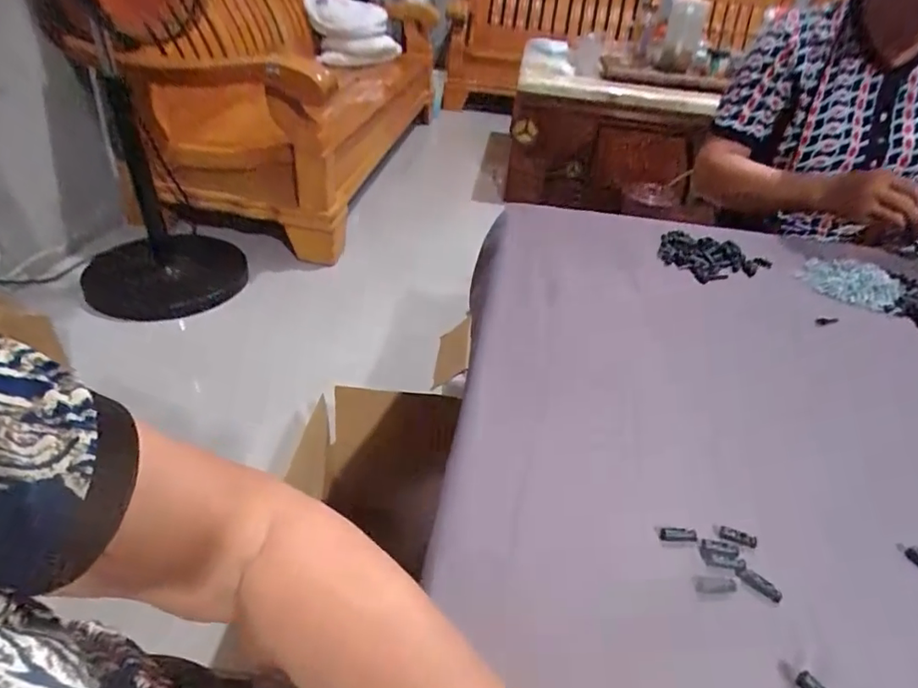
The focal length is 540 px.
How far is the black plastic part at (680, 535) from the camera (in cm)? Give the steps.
Edge pixels: (658, 534), (696, 535)
True size ≈ 2.8 cm
Size in the image = √((696 - 658)² + (535 - 534)²) = 38 px
Depth = focal length · true size / size in the image = 540 · 2.8 / 38 = 39.8 cm
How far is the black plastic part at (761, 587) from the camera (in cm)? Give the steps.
Edge pixels: (737, 569), (782, 598)
True size ≈ 3.7 cm
Size in the image = √((782 - 737)² + (598 - 569)²) = 54 px
Depth = focal length · true size / size in the image = 540 · 3.7 / 54 = 37.0 cm
